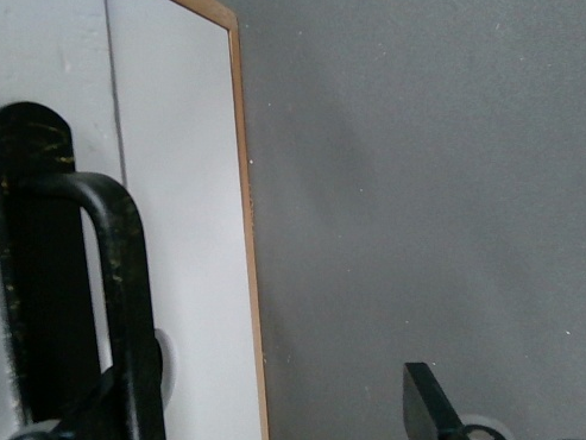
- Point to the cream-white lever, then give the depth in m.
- Not found
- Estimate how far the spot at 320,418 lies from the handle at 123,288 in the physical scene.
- 0.213 metres
